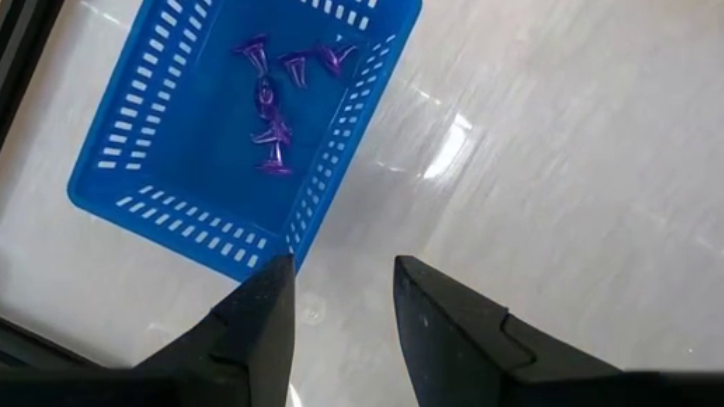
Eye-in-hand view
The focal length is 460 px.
Question: L/R offset to the blue slotted plastic basket seen at <162, 162> from the tips?
Answer: 3.6 in left, approximately.

Question: Report the distance the blue slotted plastic basket seen at <162, 162> lies ahead of the fingertips along the gripper's heading.
Answer: Looks like 5.9 in.

